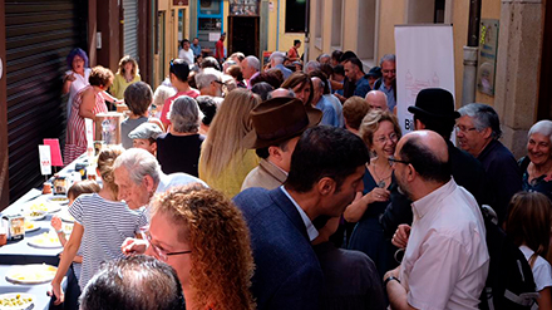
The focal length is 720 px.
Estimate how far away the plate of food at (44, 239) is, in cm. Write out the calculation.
Edge pixels: (26, 242), (59, 238)
True span ≈ 24.7 cm
Span in pixels = √((59 - 26)² + (242 - 238)²) = 33 px
Depth = focal length × true span / span in pixels = 720 × 24.7 / 33 = 538.9 cm
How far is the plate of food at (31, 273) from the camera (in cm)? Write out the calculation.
Edge pixels: (5, 274), (55, 274)
True span ≈ 33.1 cm
Span in pixels = 55 - 5 = 50 px
Depth = focal length × true span / span in pixels = 720 × 33.1 / 50 = 476.6 cm
